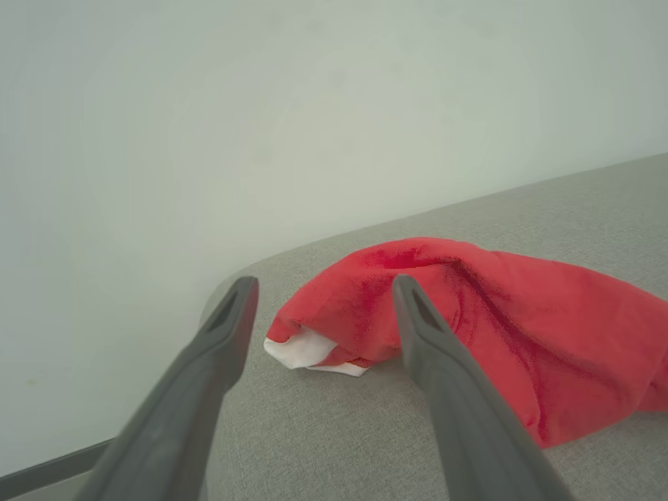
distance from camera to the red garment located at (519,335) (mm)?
164
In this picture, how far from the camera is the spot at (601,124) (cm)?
57.6
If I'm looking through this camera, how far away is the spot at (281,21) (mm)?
385
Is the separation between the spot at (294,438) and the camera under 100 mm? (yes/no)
no
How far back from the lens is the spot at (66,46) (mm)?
333
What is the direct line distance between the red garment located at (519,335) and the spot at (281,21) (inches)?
15.6
